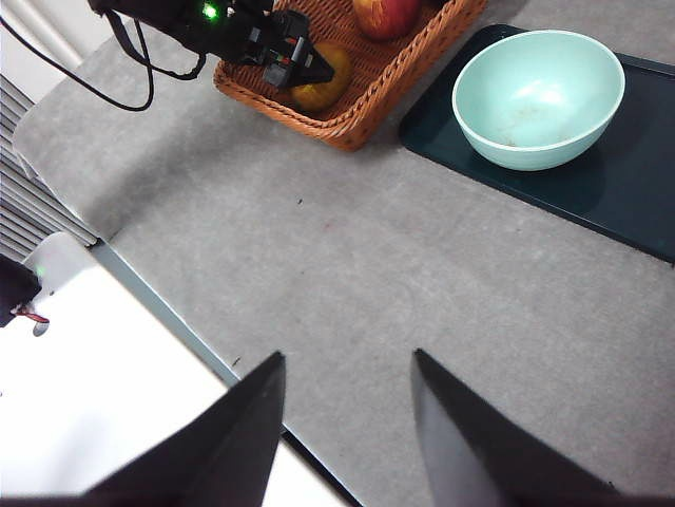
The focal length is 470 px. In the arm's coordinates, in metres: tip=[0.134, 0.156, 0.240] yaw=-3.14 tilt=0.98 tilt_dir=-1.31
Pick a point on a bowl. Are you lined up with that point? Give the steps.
Bowl: at (540, 94)
Spot straight below the gripper: (467, 479)
Offset right in the picture ≈ 0.100 m
Offset up in the picture ≈ 0.292 m
Picture right, in the arm's axes = (cos(yaw), sin(yaw)) = (cos(-3.14), sin(-3.14)) = (-1.000, -0.002)
Picture up, in the arm's axes = (-sin(yaw), cos(yaw)) = (0.002, -1.000)
Move = offset right × picture right + offset up × picture up = 0.100 × (-1.000, -0.002) + 0.292 × (0.002, -1.000) = (-0.099, -0.292) m
Target = tip + move = (0.134, 0.156) + (-0.099, -0.292) = (0.035, -0.136) m
Length of the move = √((-0.099)² + (-0.292)²) = 0.308 m
Lined up (within 0.02 m)? 0.308 ≥ 0.02, so no
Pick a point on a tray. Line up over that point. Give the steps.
Tray: at (615, 190)
Spot straight below the gripper: (467, 479)
Offset right in the picture ≈ 0.133 m
Offset up in the picture ≈ 0.192 m
Picture right, in the arm's axes = (cos(yaw), sin(yaw)) = (cos(-3.14), sin(-3.14)) = (-1.000, -0.002)
Picture up, in the arm's axes = (-sin(yaw), cos(yaw)) = (0.002, -1.000)
Move = offset right × picture right + offset up × picture up = 0.133 × (-1.000, -0.002) + 0.192 × (0.002, -1.000) = (-0.133, -0.192) m
Target = tip + move = (0.134, 0.156) + (-0.133, -0.192) = (0.001, -0.036) m
Length of the move = √((-0.133)² + (-0.192)²) = 0.234 m
Lined up to begin with (within 0.02 m)? 0.234 ≥ 0.02, so no
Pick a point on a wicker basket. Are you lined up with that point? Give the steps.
Wicker basket: at (348, 126)
Spot straight below the gripper: (467, 479)
Offset right in the picture ≈ -0.055 m
Offset up in the picture ≈ 0.257 m
Picture right, in the arm's axes = (cos(yaw), sin(yaw)) = (cos(-3.14), sin(-3.14)) = (-1.000, -0.002)
Picture up, in the arm's axes = (-sin(yaw), cos(yaw)) = (0.002, -1.000)
Move = offset right × picture right + offset up × picture up = -0.055 × (-1.000, -0.002) + 0.257 × (0.002, -1.000) = (0.056, -0.257) m
Target = tip + move = (0.134, 0.156) + (0.056, -0.257) = (0.190, -0.101) m
Length of the move = √(0.056² + (-0.257)²) = 0.263 m
Lined up (within 0.02 m)? 0.263 ≥ 0.02, so no
